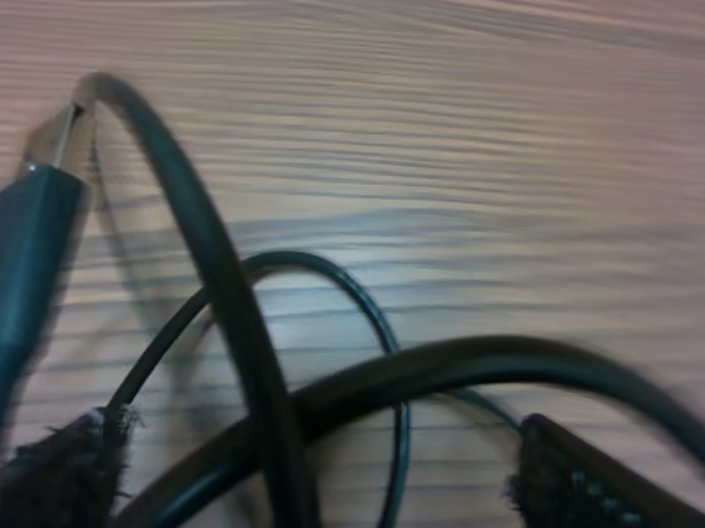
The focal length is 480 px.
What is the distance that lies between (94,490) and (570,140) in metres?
0.188

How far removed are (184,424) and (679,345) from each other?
0.553 ft

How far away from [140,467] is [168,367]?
0.031 m

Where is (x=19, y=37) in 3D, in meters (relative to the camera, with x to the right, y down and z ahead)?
(-0.129, -0.088, 0.176)

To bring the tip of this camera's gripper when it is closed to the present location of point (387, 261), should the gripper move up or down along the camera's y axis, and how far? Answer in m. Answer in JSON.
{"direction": "up", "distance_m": 0.035}

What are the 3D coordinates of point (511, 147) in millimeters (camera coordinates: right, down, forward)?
(60, -44, 183)

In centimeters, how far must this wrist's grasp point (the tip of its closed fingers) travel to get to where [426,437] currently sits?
6.8

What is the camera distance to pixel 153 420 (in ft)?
0.478

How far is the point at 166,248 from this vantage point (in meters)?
0.160

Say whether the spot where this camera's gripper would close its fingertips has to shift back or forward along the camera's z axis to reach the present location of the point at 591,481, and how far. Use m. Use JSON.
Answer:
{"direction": "back", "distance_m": 0.024}

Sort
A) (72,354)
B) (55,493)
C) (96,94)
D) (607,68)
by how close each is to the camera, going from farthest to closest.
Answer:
(607,68), (96,94), (72,354), (55,493)

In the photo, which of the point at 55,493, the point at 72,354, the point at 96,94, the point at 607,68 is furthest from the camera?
the point at 607,68

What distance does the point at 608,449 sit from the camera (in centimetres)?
15.8

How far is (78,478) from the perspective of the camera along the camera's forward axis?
0.247 feet

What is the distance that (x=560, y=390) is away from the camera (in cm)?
16.1

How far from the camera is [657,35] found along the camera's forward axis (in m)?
0.204

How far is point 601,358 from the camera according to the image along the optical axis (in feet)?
0.539

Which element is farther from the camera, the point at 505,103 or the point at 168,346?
the point at 505,103

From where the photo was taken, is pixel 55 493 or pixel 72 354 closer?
pixel 55 493

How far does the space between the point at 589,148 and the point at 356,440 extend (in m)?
0.139

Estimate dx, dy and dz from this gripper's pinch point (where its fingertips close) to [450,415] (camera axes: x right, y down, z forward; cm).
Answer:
(3.6, 1.5, 6.1)

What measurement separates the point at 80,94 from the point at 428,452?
17.7 centimetres

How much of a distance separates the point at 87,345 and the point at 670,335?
0.197 meters

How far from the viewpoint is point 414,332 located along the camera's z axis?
161 millimetres

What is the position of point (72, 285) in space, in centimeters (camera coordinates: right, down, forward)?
(-9.3, 0.7, 15.4)

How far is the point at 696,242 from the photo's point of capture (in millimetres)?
180

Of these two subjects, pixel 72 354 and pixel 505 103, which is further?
pixel 505 103
